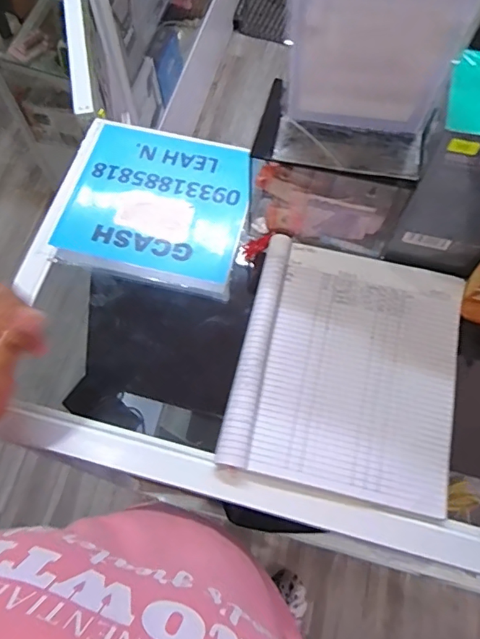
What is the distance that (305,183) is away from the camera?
499 millimetres

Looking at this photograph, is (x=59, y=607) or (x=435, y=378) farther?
(x=435, y=378)

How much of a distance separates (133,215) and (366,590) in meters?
1.221

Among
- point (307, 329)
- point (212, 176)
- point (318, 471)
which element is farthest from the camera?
point (212, 176)

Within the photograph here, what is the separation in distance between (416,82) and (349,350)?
0.248 metres

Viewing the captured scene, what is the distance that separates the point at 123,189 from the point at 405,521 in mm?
474

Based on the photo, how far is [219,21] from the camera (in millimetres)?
2094

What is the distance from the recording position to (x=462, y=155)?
38.8 centimetres

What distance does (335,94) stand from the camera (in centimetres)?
41.7

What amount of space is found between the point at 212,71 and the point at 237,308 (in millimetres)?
1897

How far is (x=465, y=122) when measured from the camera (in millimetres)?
373

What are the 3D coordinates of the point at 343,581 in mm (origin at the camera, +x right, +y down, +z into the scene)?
(281, 712, 1331)

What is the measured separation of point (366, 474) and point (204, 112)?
2050mm

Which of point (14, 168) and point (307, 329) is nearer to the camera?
point (307, 329)

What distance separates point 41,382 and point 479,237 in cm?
65.3

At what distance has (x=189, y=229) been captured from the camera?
1.863 feet

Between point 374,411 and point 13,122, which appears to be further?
point 13,122

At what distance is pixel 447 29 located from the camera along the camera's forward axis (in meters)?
0.332

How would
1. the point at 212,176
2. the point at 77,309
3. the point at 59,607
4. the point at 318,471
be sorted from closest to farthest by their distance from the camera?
1. the point at 59,607
2. the point at 318,471
3. the point at 212,176
4. the point at 77,309

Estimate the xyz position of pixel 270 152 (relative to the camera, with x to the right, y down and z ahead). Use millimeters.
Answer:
(28, -151, 442)

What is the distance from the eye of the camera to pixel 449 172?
408mm

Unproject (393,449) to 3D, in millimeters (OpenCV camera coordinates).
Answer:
(144, 122, 460)

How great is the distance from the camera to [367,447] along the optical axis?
46.1cm
